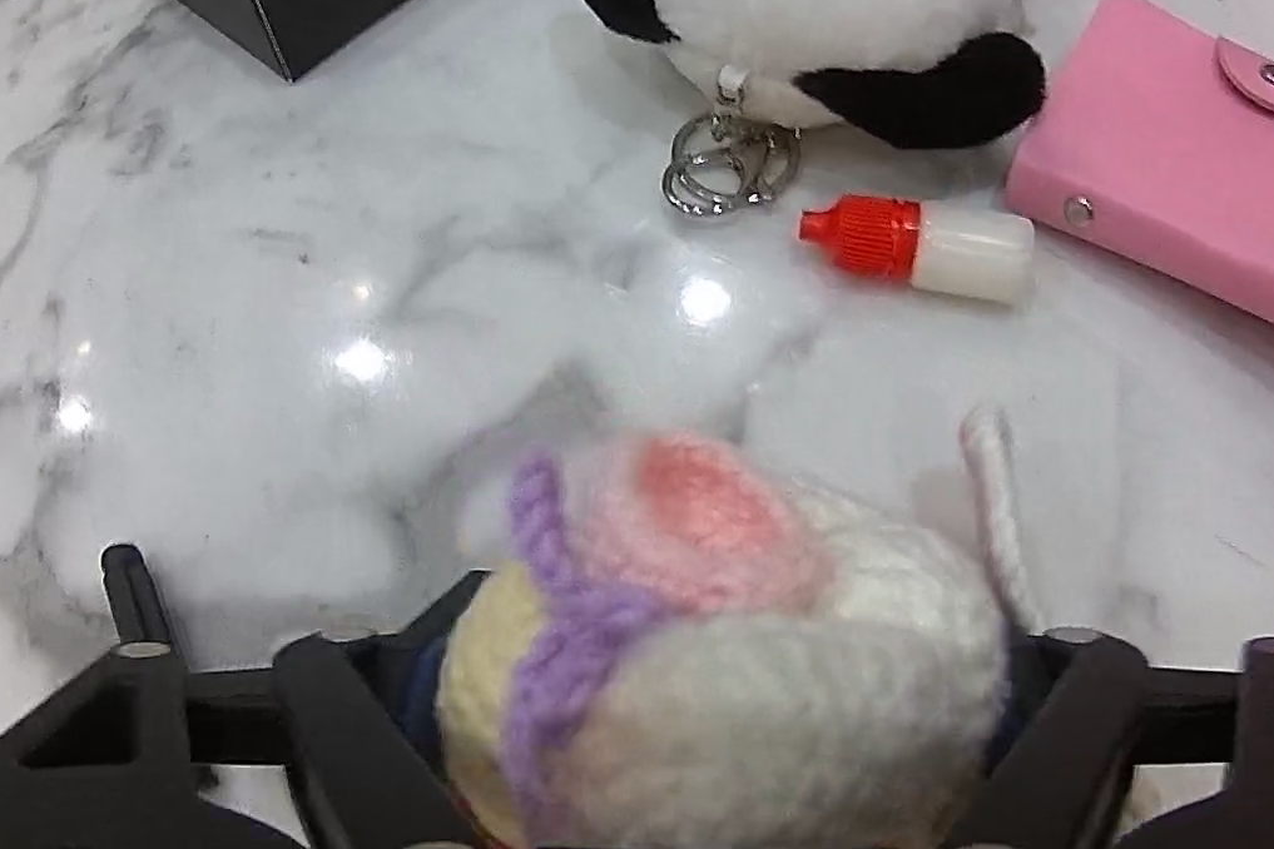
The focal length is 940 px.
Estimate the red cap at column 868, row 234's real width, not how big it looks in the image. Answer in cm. 1.7
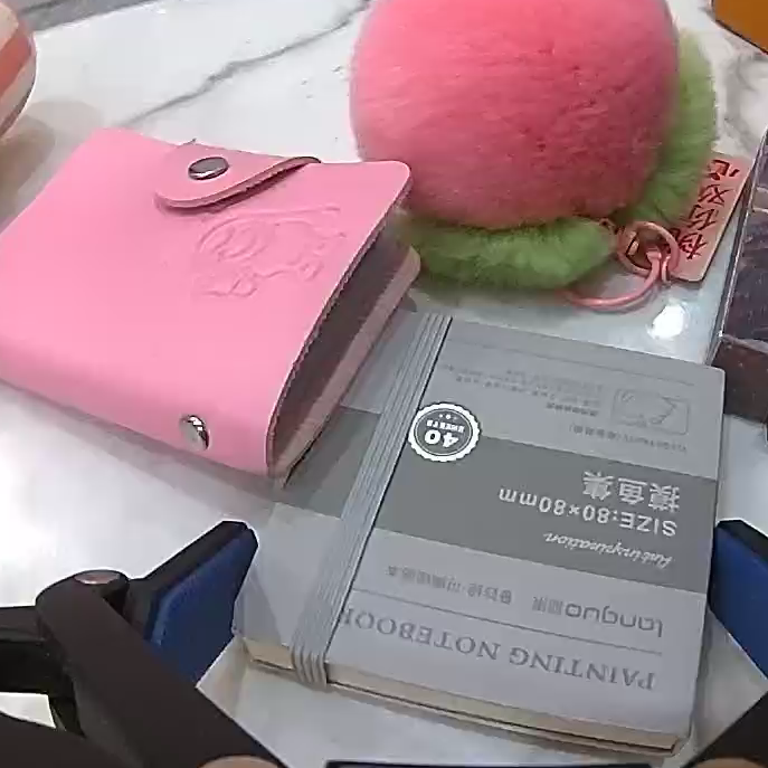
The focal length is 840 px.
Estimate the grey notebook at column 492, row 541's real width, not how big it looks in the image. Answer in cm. 8.1
